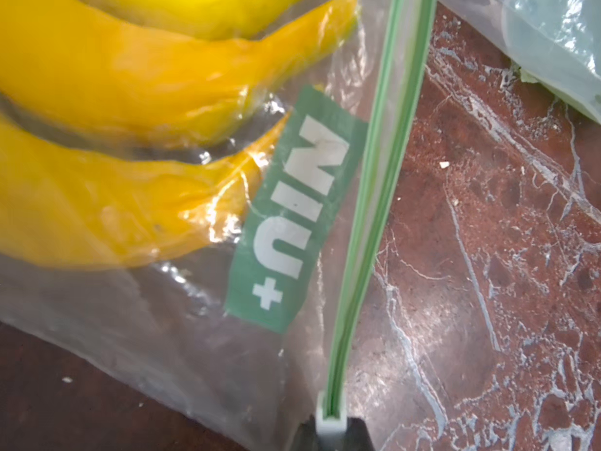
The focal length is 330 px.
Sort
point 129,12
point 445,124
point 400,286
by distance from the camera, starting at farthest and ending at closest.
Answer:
point 445,124
point 400,286
point 129,12

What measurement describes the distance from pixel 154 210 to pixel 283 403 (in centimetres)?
7.0

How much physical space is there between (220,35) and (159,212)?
49mm

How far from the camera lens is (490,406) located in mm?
126

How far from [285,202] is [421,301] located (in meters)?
0.071

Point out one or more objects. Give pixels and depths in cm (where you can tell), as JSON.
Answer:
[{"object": "zip", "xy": [372, 160]}, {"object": "white slider", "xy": [330, 421], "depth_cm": 8.3}]

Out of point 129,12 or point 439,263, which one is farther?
point 439,263

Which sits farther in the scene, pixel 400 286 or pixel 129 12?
pixel 400 286

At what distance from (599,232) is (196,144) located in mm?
195

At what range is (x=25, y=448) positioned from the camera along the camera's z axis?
3.90 inches

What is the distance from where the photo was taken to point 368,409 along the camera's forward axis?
0.117 meters

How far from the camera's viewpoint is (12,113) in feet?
0.303

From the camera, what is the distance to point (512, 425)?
0.126m

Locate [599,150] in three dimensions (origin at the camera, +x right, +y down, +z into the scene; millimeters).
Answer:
(166, -39, 168)

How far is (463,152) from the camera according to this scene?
0.495 feet

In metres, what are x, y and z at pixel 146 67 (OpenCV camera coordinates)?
(-0.039, -0.038, 0.092)

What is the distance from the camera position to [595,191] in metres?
0.162

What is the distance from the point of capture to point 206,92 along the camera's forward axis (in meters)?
0.094
